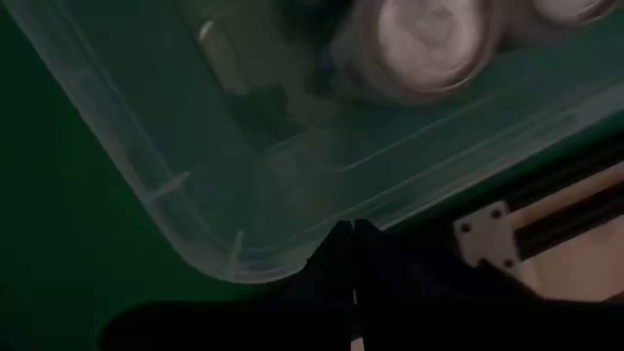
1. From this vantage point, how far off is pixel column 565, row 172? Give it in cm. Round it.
around 29 cm
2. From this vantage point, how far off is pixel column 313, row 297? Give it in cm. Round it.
around 6 cm
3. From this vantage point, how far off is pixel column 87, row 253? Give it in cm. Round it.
around 26 cm
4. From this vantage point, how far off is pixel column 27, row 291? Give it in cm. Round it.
around 26 cm
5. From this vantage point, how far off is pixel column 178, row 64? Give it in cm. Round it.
around 23 cm
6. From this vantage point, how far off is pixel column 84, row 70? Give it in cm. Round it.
around 23 cm
